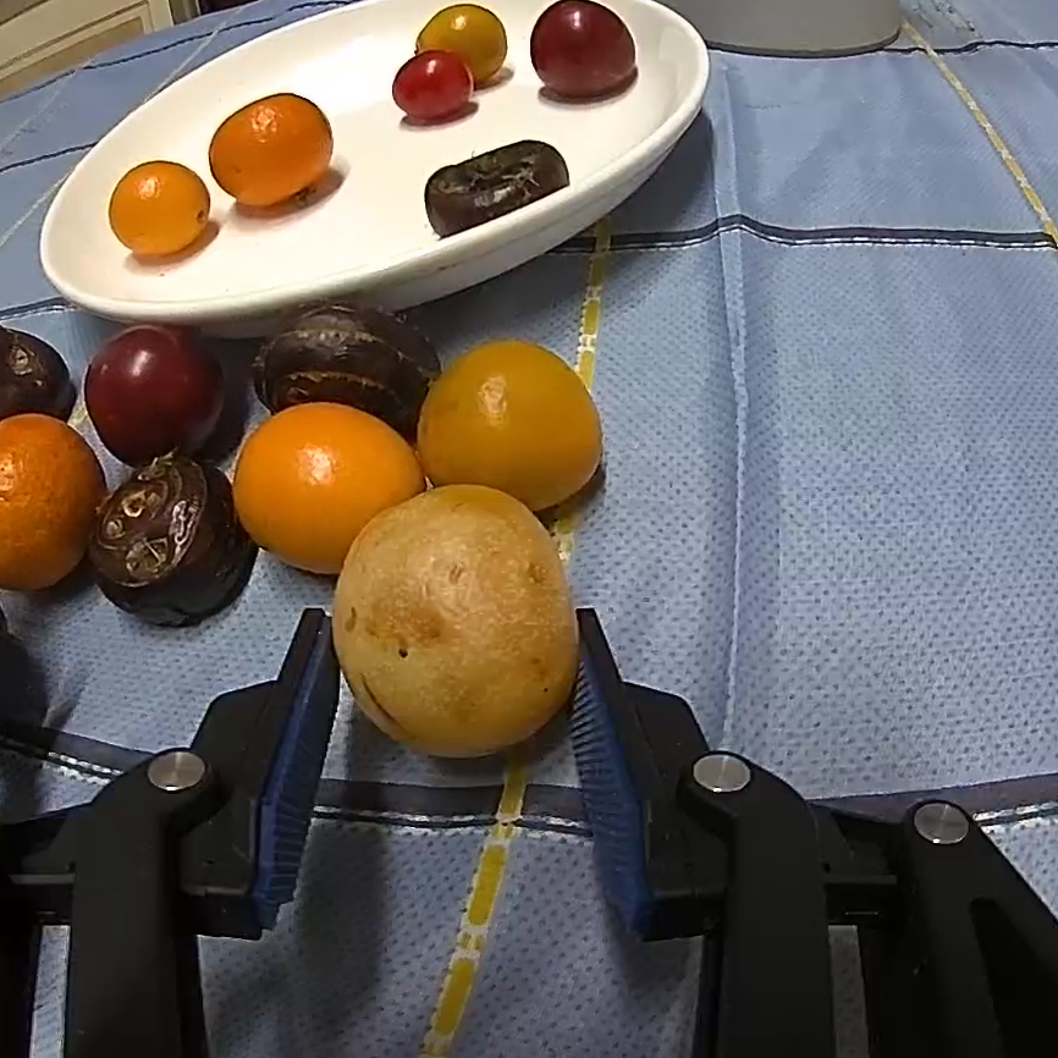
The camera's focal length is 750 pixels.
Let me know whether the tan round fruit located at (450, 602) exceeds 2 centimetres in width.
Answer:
Yes
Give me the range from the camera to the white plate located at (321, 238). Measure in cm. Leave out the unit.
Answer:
24.3
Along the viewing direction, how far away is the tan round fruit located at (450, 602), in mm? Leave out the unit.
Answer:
102
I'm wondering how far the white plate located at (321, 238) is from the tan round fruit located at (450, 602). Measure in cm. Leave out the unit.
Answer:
17.3
